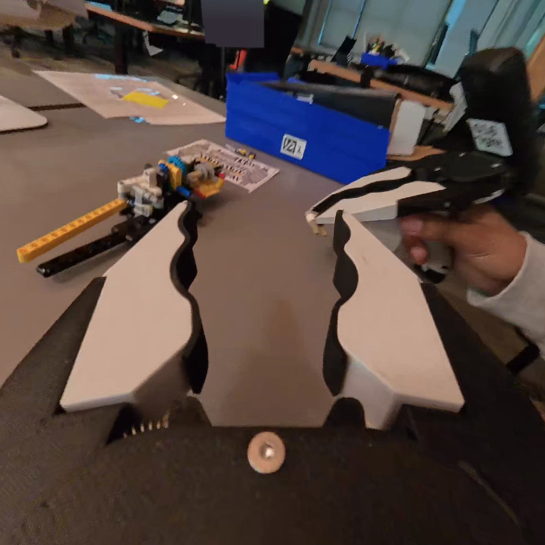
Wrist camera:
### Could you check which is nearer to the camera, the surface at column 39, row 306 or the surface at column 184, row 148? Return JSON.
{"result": "surface at column 39, row 306"}

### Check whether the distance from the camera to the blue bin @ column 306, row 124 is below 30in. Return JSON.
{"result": true}

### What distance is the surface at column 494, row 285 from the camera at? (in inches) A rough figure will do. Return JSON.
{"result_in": 11}

